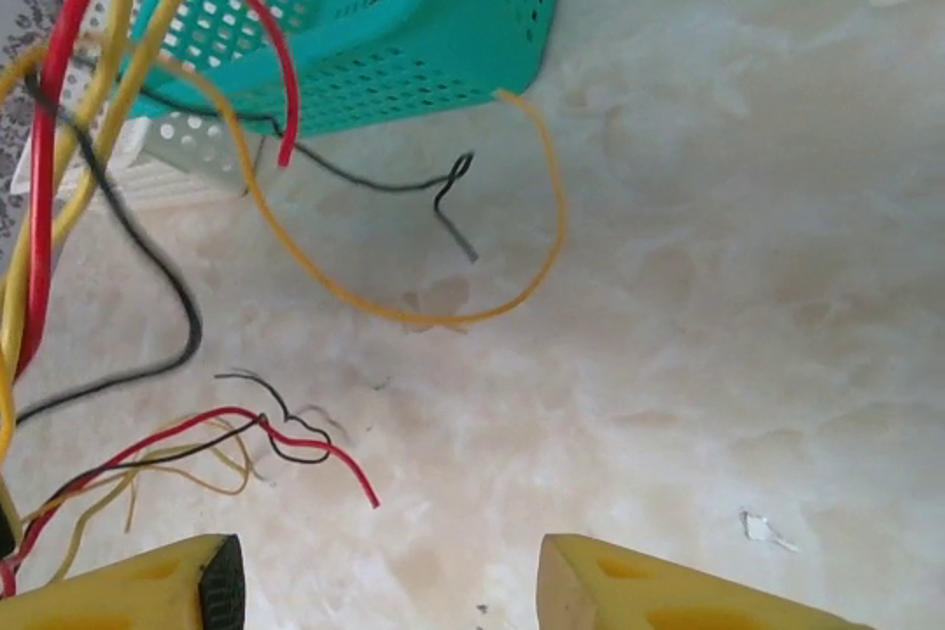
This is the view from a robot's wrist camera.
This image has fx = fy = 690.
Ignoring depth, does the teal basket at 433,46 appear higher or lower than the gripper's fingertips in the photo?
In the photo, the teal basket at 433,46 appears higher than the gripper's fingertips.
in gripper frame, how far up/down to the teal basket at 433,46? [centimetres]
Move the gripper 4.8 centimetres up.
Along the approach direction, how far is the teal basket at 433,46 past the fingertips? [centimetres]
I'd say 21.7 centimetres.
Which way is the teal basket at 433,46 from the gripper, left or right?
I'm going with right.
